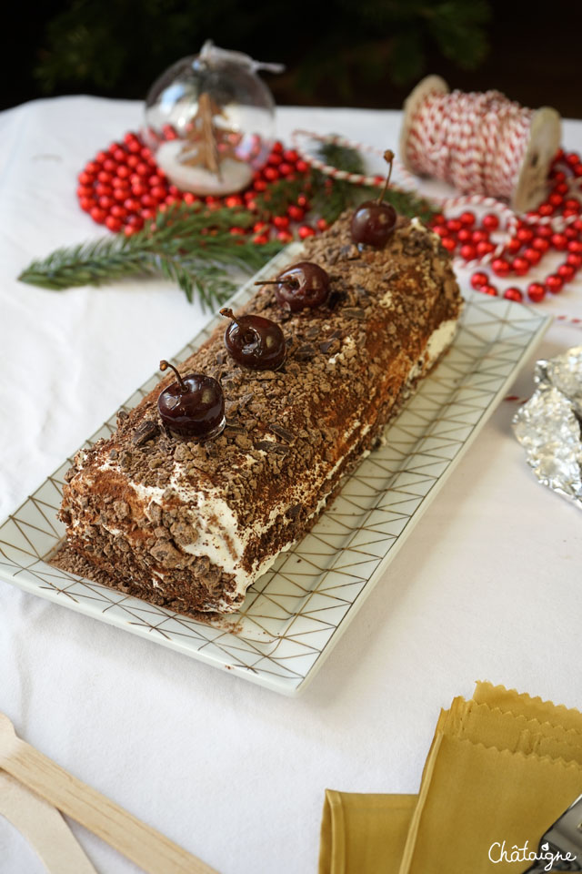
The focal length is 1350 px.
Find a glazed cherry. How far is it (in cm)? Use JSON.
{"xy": [375, 217], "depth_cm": 72.6}
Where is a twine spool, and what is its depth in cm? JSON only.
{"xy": [479, 143], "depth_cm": 84.5}
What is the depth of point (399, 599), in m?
0.654
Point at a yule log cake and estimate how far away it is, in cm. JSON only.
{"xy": [269, 430], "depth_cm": 64.8}
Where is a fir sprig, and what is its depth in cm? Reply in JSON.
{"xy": [211, 238], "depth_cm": 82.4}
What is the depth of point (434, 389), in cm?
75.4
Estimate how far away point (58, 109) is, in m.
0.961
